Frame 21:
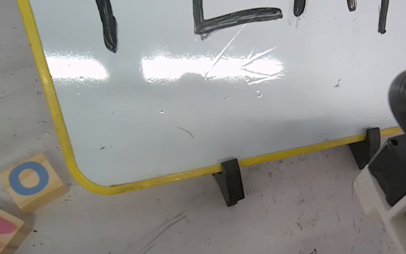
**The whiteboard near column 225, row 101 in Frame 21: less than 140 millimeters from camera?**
nope

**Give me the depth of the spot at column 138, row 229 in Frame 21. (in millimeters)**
263 millimeters

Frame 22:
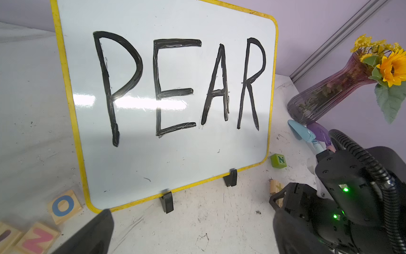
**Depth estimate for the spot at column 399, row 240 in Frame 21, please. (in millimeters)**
157 millimeters

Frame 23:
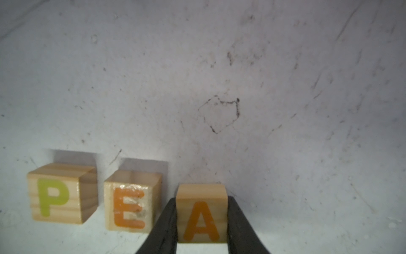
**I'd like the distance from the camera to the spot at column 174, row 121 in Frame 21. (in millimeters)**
259 millimeters

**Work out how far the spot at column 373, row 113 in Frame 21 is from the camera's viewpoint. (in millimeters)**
288 millimeters

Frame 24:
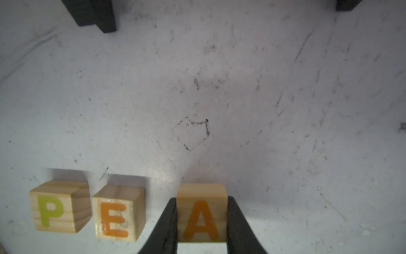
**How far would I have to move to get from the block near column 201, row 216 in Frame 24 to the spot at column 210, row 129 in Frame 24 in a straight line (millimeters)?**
49 millimeters

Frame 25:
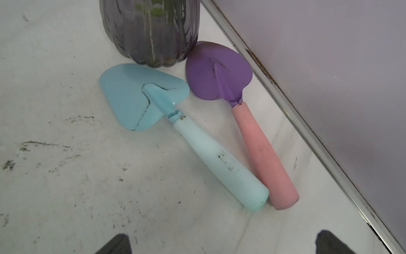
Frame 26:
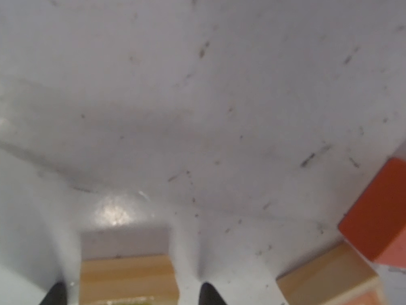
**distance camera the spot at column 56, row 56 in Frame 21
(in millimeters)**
243 millimeters

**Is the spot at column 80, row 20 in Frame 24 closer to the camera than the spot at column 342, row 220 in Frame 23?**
yep

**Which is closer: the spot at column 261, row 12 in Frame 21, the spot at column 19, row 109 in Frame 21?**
the spot at column 261, row 12 in Frame 21

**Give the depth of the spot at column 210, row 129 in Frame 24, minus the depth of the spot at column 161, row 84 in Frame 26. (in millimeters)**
31 millimeters

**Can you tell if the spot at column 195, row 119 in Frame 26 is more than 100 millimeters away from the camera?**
nope

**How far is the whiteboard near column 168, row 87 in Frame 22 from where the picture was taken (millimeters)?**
232 millimeters

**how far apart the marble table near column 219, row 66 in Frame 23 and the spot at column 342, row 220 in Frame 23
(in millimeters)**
130 millimeters

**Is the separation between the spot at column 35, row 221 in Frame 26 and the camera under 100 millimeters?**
yep

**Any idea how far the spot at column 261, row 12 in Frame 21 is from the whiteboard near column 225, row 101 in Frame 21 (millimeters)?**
67 millimeters

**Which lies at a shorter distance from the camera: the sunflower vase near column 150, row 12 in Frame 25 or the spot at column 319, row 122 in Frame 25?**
the sunflower vase near column 150, row 12 in Frame 25

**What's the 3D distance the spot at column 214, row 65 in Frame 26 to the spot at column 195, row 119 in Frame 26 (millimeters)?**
13 millimeters

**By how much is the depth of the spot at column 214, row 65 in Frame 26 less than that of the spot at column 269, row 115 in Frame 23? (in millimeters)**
20 millimeters

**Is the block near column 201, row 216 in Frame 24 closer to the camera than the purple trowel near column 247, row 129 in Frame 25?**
yep

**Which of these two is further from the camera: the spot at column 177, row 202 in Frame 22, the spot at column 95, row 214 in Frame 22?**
the spot at column 177, row 202 in Frame 22

